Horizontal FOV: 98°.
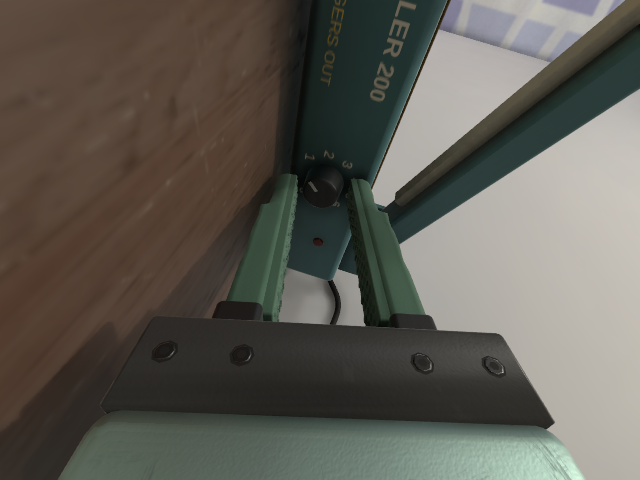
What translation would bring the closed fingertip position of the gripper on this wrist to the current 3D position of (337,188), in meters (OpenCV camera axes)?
(0.008, 0.001, -0.008)

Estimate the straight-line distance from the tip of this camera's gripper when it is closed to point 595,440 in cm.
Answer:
34.7

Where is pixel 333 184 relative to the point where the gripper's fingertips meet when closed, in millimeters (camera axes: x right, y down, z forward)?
(6, -1, -10)

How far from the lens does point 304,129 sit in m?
0.150

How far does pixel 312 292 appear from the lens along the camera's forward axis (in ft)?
1.000

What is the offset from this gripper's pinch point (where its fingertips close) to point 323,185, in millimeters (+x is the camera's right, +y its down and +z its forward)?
(0, -1, -10)

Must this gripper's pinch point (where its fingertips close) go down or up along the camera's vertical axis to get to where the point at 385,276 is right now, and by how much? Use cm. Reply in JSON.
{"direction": "down", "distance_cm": 4.2}

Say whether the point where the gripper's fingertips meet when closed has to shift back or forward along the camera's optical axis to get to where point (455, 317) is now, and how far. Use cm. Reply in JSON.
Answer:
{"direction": "forward", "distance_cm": 15.2}

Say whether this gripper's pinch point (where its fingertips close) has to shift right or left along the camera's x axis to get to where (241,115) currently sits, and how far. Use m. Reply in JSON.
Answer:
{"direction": "left", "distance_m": 0.029}

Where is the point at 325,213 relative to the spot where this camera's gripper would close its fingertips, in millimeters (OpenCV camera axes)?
(2, 12, 24)

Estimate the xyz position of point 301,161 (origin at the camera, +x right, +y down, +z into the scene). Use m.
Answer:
(-0.011, -0.046, 0.165)

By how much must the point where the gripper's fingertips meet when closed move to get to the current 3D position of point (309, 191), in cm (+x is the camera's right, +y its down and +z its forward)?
(-0.8, 0.2, -0.5)

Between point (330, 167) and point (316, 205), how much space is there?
23mm

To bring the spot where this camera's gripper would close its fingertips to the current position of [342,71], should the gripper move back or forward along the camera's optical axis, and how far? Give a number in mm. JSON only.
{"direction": "back", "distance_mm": 39}

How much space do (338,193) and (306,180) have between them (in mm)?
20

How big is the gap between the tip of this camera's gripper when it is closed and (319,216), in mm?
30

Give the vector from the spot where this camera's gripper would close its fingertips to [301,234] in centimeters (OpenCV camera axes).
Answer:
(-1.5, 2.5, 4.5)

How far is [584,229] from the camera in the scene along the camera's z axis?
1.545ft

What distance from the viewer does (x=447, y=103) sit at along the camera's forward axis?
2.324 feet

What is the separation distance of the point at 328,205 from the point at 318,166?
2.3 cm
